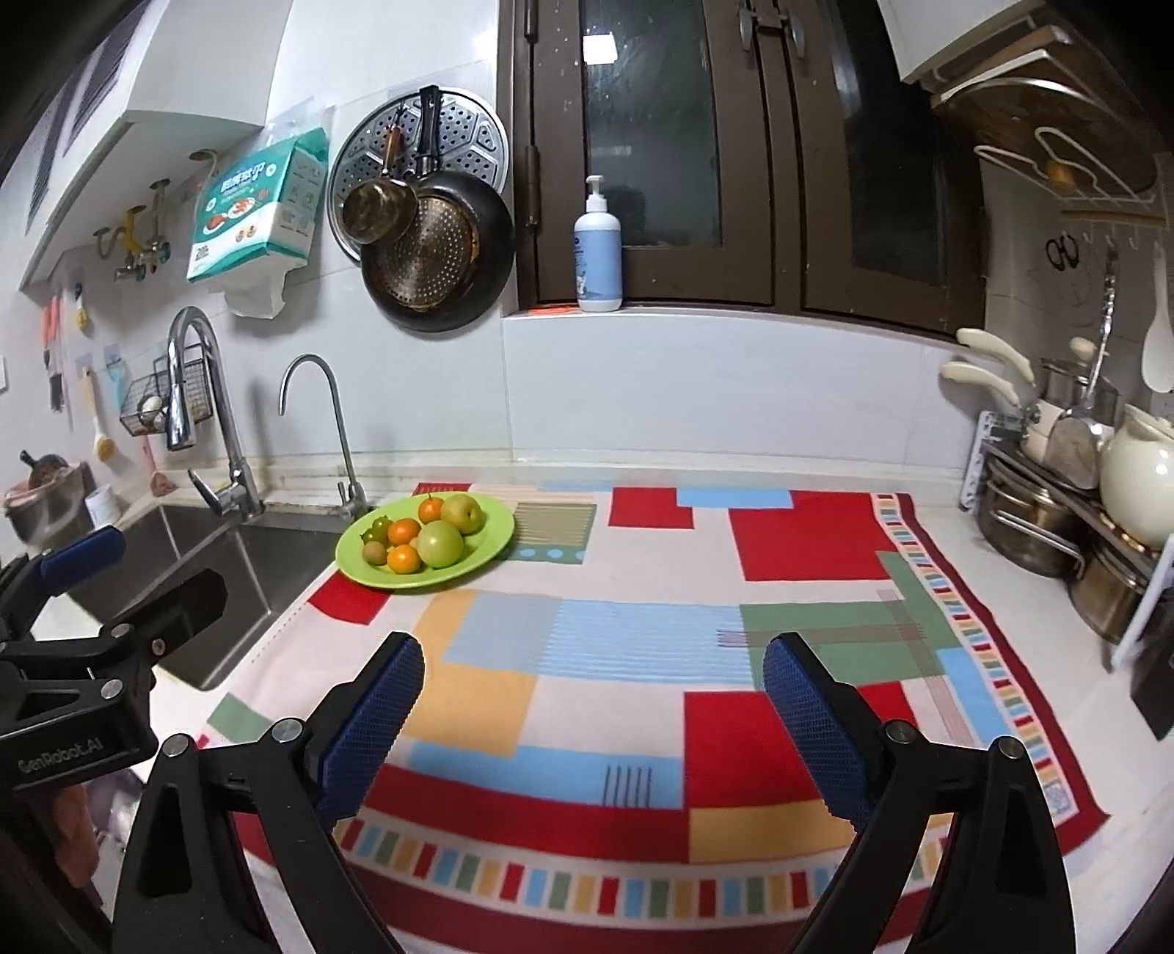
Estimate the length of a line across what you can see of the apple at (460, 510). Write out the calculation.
Physical span ≈ 5.3 cm
Endpoints: (445, 500), (482, 526)
Span in the image = sqrt((482 - 445)^2 + (526 - 500)^2) = 45 px
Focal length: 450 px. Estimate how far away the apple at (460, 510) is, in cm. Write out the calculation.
Distance from the camera = focal length * physical span / span in the image = 450 * 5.3 / 45 = 53.0 cm
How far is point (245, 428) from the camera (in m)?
0.680
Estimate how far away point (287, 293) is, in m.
0.555
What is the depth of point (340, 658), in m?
0.340
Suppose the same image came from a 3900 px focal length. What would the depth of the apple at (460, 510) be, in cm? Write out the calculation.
Distance from the camera = focal length * physical span / span in the image = 3900 * 5.3 / 45 = 459.3 cm
